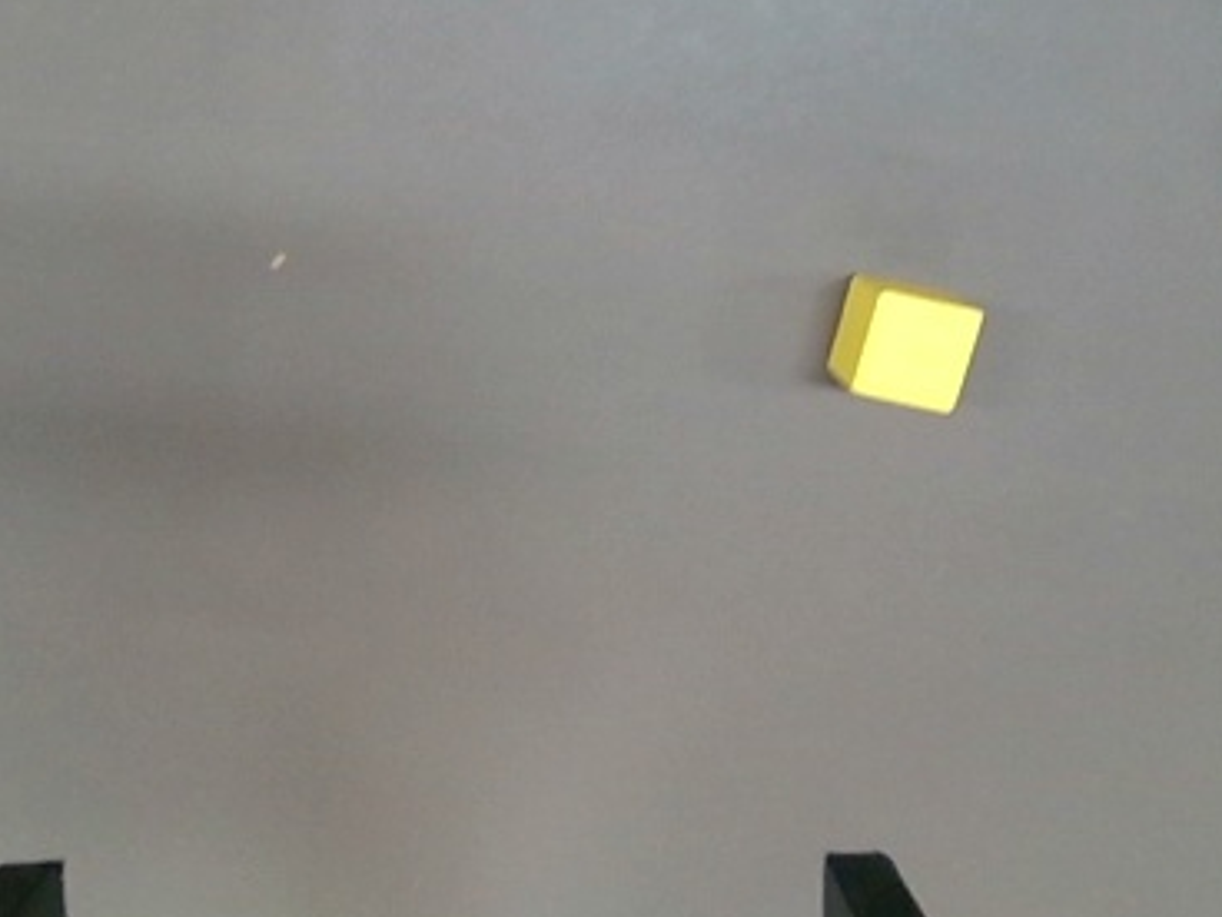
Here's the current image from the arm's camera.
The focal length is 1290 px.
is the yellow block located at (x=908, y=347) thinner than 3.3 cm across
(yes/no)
No.

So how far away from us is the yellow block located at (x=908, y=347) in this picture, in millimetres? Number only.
583

